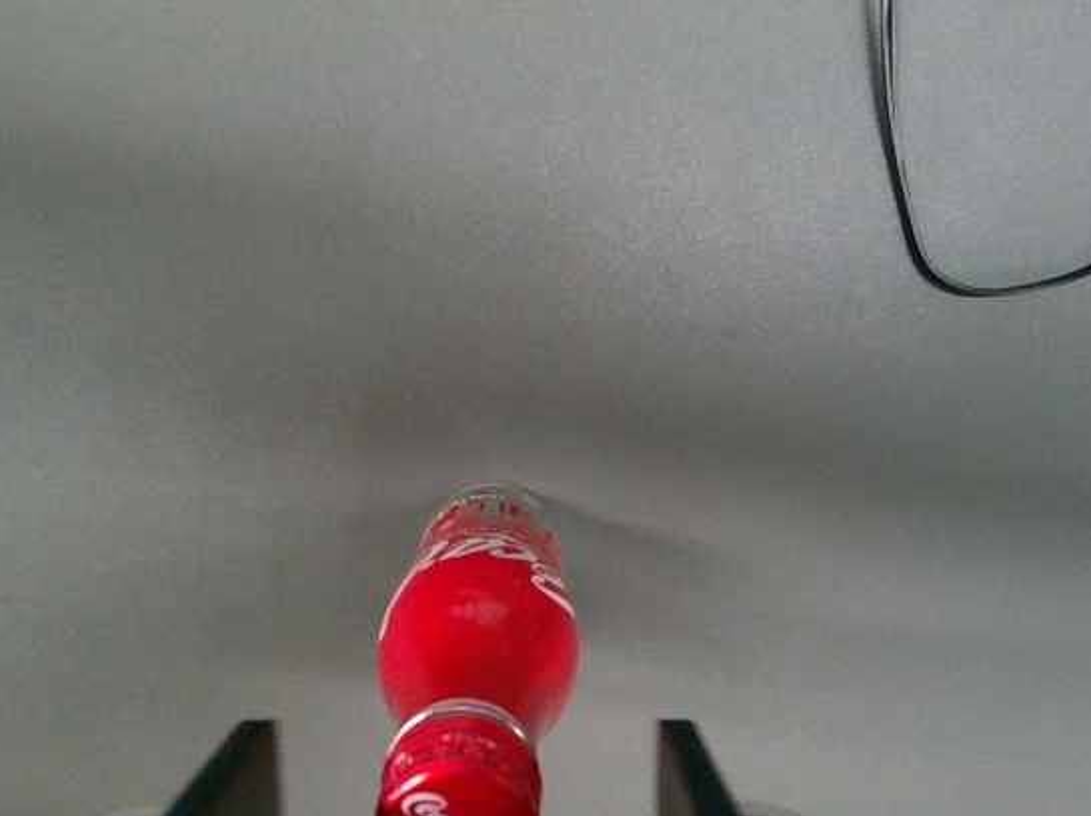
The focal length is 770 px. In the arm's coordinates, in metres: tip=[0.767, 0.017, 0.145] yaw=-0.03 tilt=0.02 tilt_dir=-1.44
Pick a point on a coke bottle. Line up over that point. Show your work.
Coke bottle: pixel (479, 623)
Where the gripper would land: (457, 745)
Offset right in the image ~ 0.004 m
Offset up in the image ~ 0.020 m
Image right, in the arm's axes = (cos(yaw), sin(yaw)) = (cos(-0.03), sin(-0.03)) = (1.000, -0.030)
Image up, in the arm's axes = (-sin(yaw), cos(yaw)) = (0.030, 1.000)
Move = offset right * image right + offset up * image up = 0.004 * (1.000, -0.030) + 0.020 * (0.030, 1.000) = (0.005, 0.020) m
New position = tip + move = (0.767, 0.017) + (0.005, 0.020) = (0.772, 0.037) m
Distance to move = sqrt(0.005**2 + 0.020**2) = 0.021 m
Lined up already (within 0.02 m)? 0.021 >= 0.02, so no
